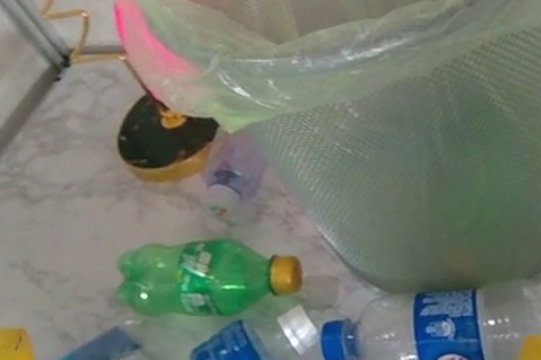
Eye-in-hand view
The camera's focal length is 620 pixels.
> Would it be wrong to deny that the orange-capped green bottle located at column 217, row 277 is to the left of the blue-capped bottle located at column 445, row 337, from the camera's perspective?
yes
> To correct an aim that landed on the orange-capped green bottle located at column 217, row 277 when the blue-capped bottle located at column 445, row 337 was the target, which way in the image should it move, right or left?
right
